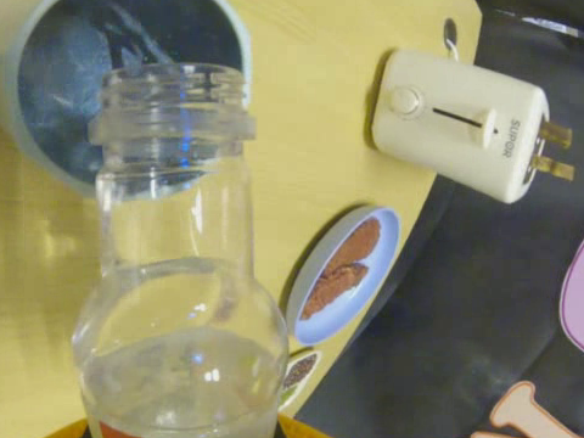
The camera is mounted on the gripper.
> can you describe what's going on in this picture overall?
a clear bottle is right up close to the camera, above a pale yellow tabletop. around it there's a blue round container, a small oval dish with reddish-brown pieces in it, and a cream-white appliance near the table's edge. the area past the table is dark.
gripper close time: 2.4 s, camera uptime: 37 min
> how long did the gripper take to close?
2.4 s
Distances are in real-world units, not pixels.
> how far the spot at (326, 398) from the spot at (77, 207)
approx 803 millimeters
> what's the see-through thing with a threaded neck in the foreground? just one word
bottle
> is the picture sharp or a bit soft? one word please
soft
